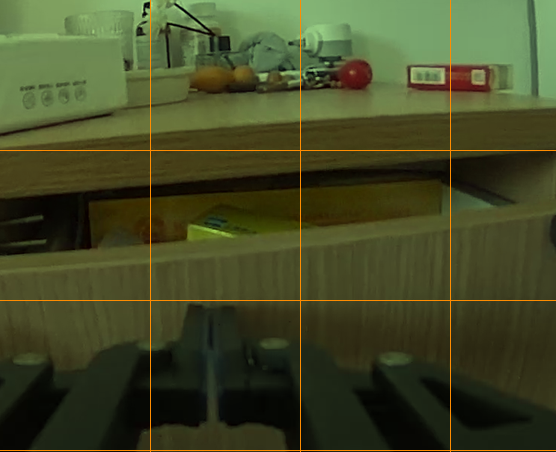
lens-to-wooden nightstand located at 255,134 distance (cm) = 26.0
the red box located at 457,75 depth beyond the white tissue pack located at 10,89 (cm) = 15.9
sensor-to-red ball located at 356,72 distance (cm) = 50.4
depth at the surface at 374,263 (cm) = 17.0
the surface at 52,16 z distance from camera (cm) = 62.2
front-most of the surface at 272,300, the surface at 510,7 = surface at 272,300
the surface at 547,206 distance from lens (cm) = 18.8
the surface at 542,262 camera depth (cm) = 18.2
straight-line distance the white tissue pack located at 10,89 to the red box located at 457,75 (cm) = 34.9
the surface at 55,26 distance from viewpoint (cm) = 62.7
